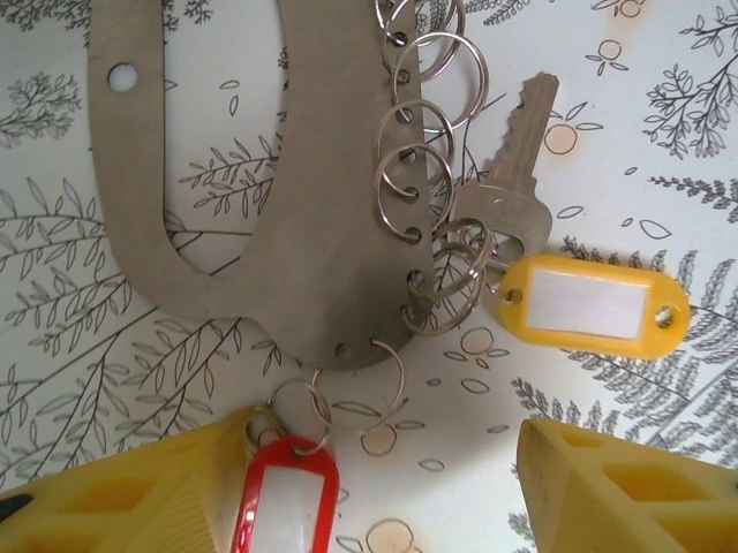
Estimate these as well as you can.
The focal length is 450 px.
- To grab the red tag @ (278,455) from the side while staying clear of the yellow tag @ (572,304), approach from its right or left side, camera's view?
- left
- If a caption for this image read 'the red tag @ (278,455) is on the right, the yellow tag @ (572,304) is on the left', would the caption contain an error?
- yes
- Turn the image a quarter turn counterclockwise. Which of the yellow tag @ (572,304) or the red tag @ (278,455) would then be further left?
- the yellow tag
